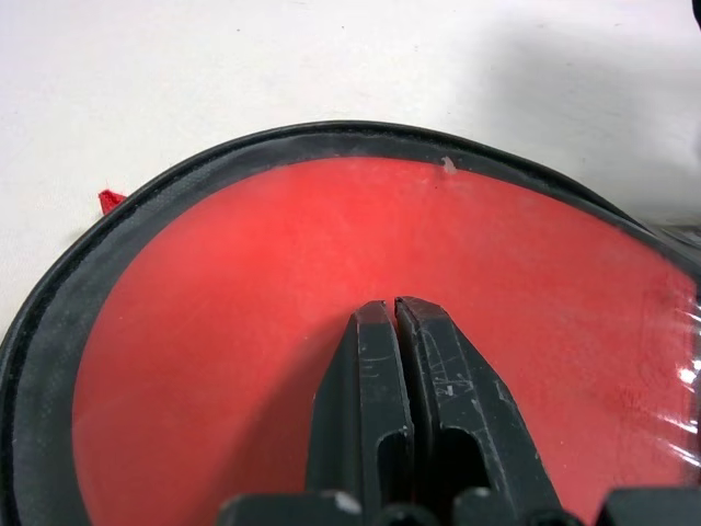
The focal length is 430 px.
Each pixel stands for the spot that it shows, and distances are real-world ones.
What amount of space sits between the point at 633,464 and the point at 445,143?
0.342 feet

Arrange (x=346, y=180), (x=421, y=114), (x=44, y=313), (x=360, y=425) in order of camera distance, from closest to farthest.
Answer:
(x=360, y=425) < (x=44, y=313) < (x=346, y=180) < (x=421, y=114)

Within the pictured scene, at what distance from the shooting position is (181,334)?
0.338ft

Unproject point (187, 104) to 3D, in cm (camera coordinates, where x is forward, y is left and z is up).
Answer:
(18.4, 6.9, 6.9)

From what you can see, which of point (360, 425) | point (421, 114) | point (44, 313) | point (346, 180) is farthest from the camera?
point (421, 114)

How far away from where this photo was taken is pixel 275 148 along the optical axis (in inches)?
5.29

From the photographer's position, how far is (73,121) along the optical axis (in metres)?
0.168

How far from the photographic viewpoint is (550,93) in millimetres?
225

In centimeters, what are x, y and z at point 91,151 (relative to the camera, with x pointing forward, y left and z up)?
(15.8, 9.6, 4.2)

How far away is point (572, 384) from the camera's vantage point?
0.347 feet

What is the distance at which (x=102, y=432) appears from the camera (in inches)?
3.51

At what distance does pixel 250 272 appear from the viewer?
0.114 meters

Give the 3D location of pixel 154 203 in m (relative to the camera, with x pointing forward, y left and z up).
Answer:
(0.118, 0.054, 0.017)

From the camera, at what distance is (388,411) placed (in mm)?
62

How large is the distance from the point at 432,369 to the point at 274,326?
0.050 m

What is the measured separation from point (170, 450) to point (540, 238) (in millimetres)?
112

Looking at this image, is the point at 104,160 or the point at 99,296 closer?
the point at 99,296

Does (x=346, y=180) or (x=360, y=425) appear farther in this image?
(x=346, y=180)

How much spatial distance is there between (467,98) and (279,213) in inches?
5.43

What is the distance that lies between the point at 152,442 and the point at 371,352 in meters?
0.053

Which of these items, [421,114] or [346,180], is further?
[421,114]

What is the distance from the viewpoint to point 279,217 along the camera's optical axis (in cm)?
12.3

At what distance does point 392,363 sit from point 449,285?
55 mm
